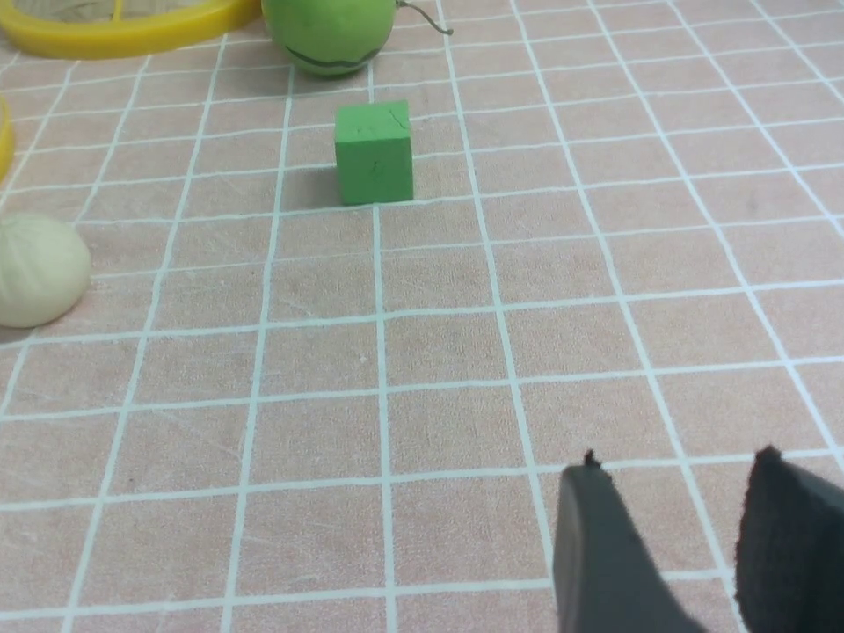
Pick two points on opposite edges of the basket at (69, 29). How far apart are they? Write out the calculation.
Real size ≈ 15.7 cm
Edges: (3, 29), (231, 29)
Size in the image = 231 - 3 = 228 px
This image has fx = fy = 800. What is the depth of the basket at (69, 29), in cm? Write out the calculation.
Distance = focal length × real size / size in the image = 800 × 15.7 / 228 = 55.1 cm
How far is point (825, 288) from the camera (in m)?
0.311
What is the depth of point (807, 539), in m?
0.097
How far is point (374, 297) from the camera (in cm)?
33.2
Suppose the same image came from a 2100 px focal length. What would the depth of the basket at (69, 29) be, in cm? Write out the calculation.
Distance = focal length × real size / size in the image = 2100 × 15.7 / 228 = 144.6 cm
